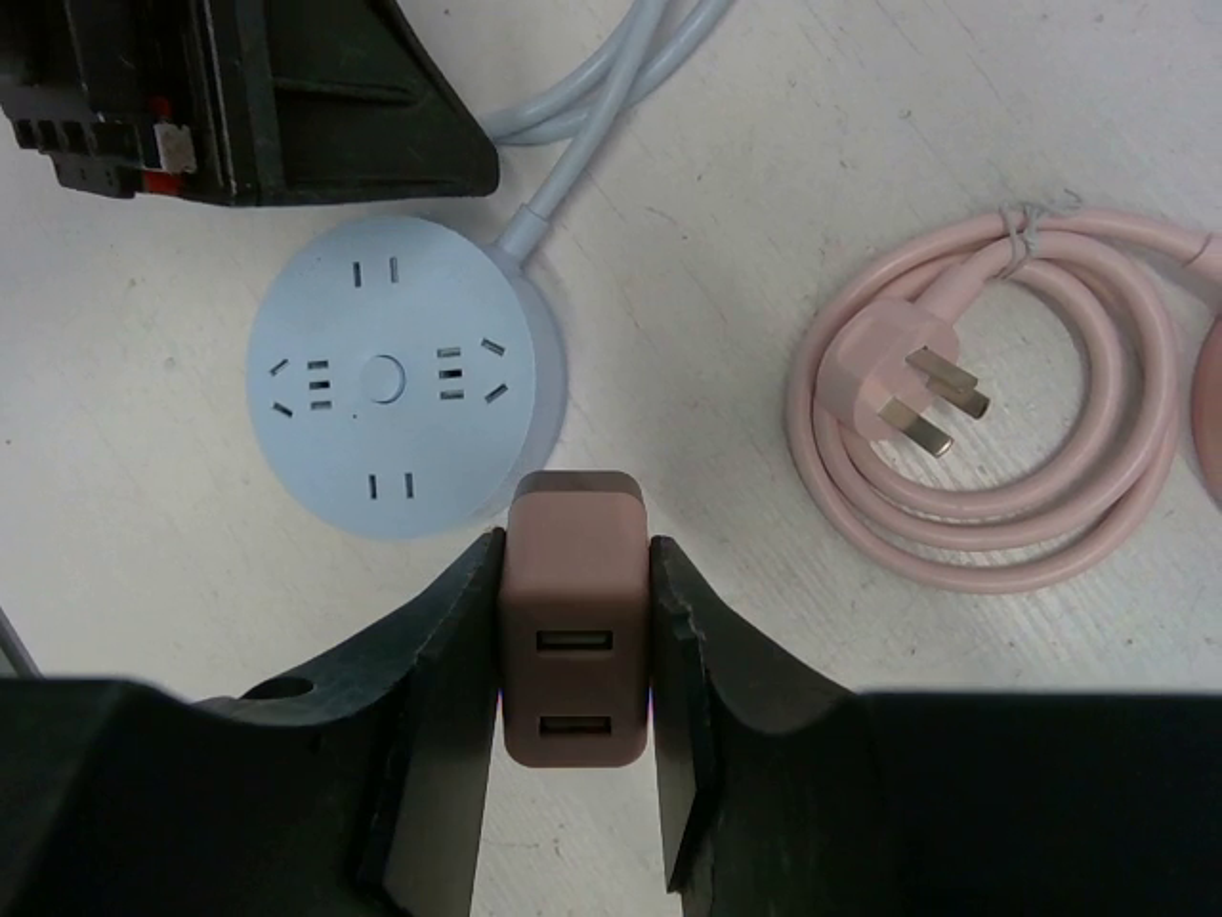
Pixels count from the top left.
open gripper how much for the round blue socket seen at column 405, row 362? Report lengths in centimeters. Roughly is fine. 10 centimetres, roughly.
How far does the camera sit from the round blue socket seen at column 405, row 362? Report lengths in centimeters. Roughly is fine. Close to 23 centimetres.
